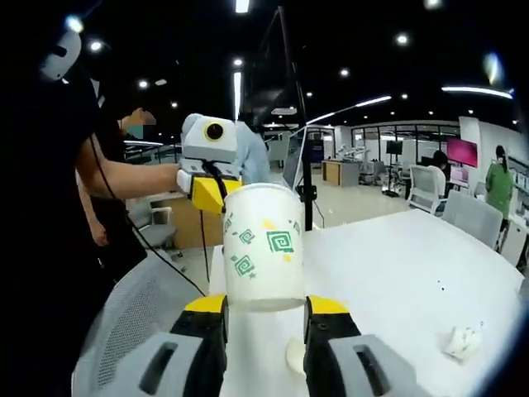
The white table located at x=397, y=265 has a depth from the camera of 40.0 centimetres.
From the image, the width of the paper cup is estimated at 5.4 centimetres.
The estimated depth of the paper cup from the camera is 10.4 centimetres.
